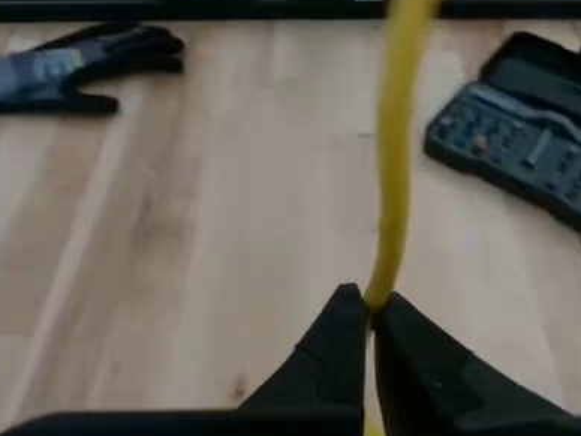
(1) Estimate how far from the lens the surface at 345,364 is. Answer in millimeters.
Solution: 69 mm
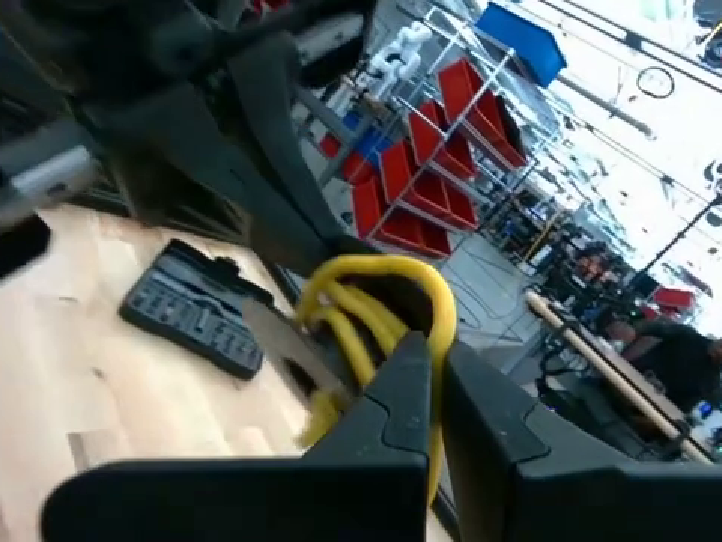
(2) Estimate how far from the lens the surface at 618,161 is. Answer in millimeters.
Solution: 4392 mm
